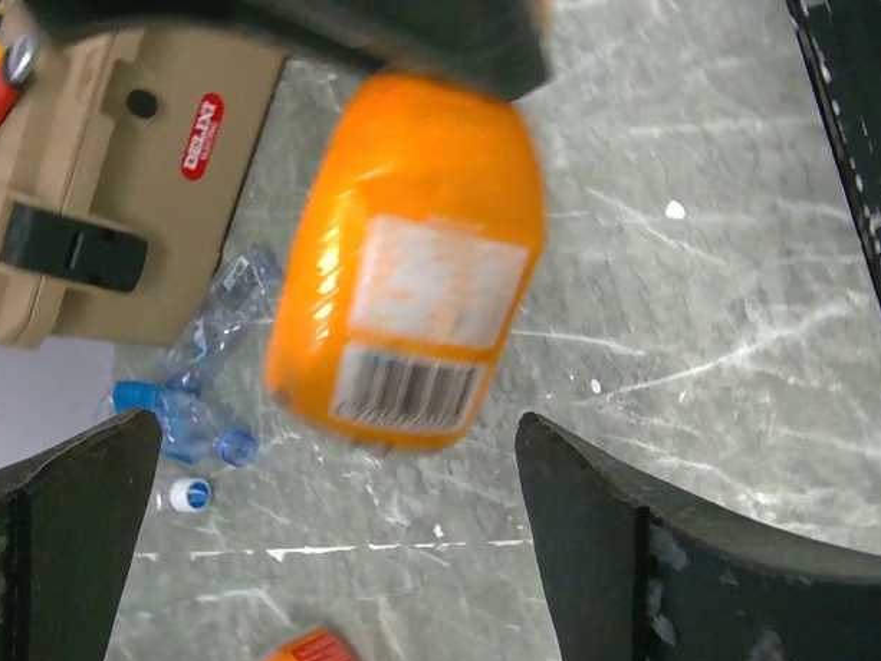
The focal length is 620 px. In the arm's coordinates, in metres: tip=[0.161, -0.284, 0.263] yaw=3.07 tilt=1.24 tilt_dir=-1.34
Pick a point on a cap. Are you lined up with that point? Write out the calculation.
Cap: at (237, 441)
Going straight down, the gripper lands at: (347, 423)
Error right in the picture ≈ -0.337 m
Error up in the picture ≈ 0.031 m (measured in the arm's xy plane; from this camera angle, the point appears below the landing spot)
Picture right, in the arm's axes = (cos(yaw), sin(yaw)) = (cos(3.07), sin(3.07)) = (-0.997, 0.072)
Picture up, in the arm's axes = (-sin(yaw), cos(yaw)) = (-0.072, -0.997)
Move = error right * picture right + error up * picture up = -0.337 * (-0.997, 0.072) + 0.031 * (-0.072, -0.997) = (0.334, -0.055) m
New position = tip + move = (0.161, -0.284) + (0.334, -0.055) = (0.495, -0.339) m
Distance to move = sqrt(0.334^2 + (-0.055)^2) = 0.338 m
Lined up (within 0.02 m)? 0.338 >= 0.02, so no
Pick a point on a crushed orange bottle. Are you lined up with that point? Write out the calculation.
Crushed orange bottle: at (418, 240)
Going straight down, the gripper lands at: (347, 423)
Error right in the picture ≈ 0.026 m
Error up in the picture ≈ 0.039 m
Picture right, in the arm's axes = (cos(yaw), sin(yaw)) = (cos(3.07), sin(3.07)) = (-0.997, 0.072)
Picture up, in the arm's axes = (-sin(yaw), cos(yaw)) = (-0.072, -0.997)
Move = error right * picture right + error up * picture up = 0.026 * (-0.997, 0.072) + 0.039 * (-0.072, -0.997) = (-0.029, -0.037) m
New position = tip + move = (0.161, -0.284) + (-0.029, -0.037) = (0.132, -0.321) m
Distance to move = sqrt((-0.029)^2 + (-0.037)^2) = 0.047 m
Lined up (within 0.02 m)? 0.047 >= 0.02, so no
